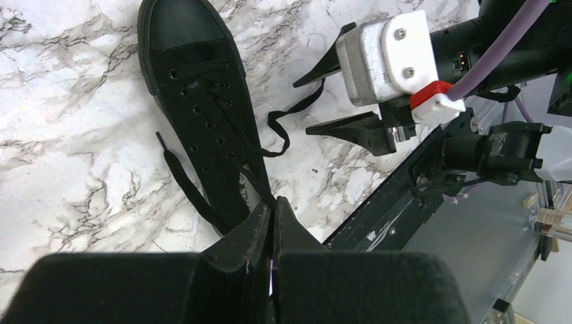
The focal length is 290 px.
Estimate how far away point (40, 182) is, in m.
0.234
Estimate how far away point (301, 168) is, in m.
0.366
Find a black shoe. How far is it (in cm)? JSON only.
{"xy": [189, 57], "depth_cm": 23.7}
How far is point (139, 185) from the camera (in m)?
0.272
